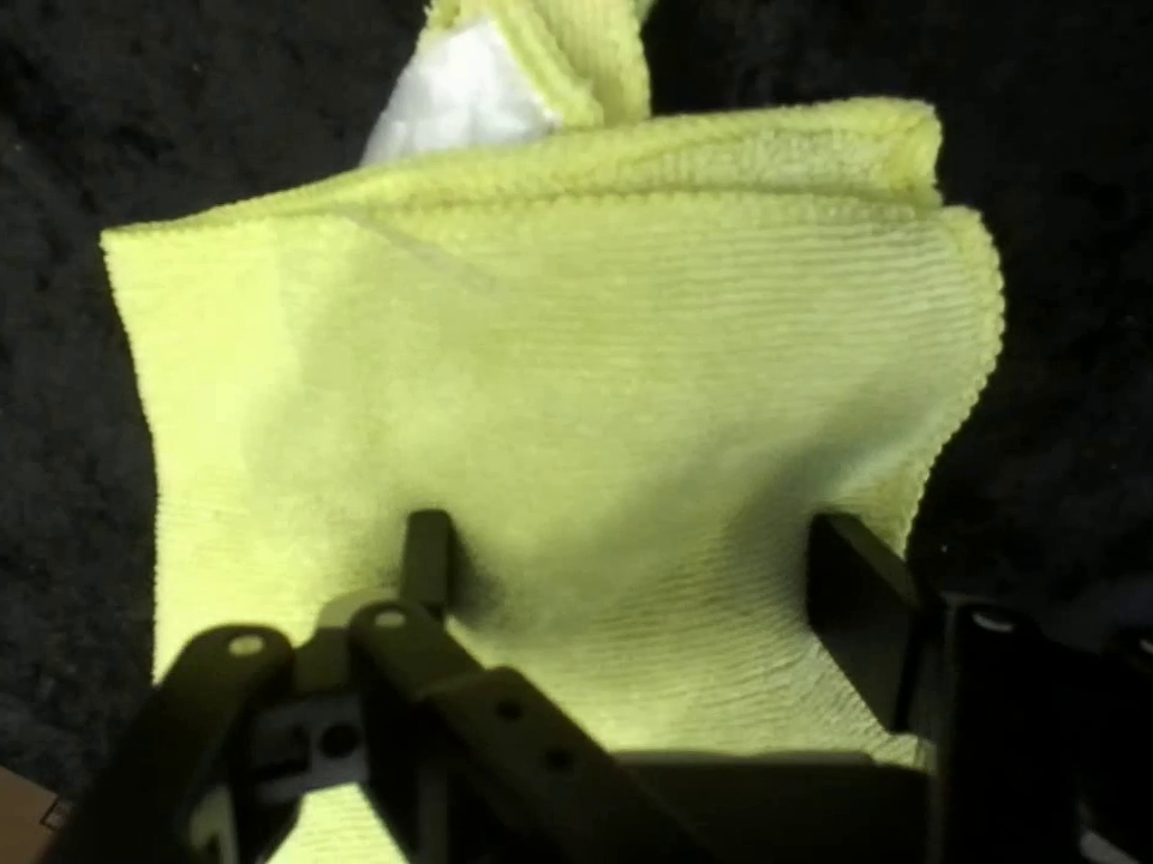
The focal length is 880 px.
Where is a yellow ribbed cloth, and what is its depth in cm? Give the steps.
Location: (617, 337)
Opposite edges: (130, 338), (939, 449)
Apparent size = √((939 − 130)² + (449 − 338)²) = 817 px
Physical size ≈ 14.0 cm
Distance = focal length × physical size / apparent size = 880 × 14.0 / 817 = 15.1 cm
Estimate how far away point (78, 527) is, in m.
0.20
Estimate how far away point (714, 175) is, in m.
0.13
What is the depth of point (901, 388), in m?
0.14
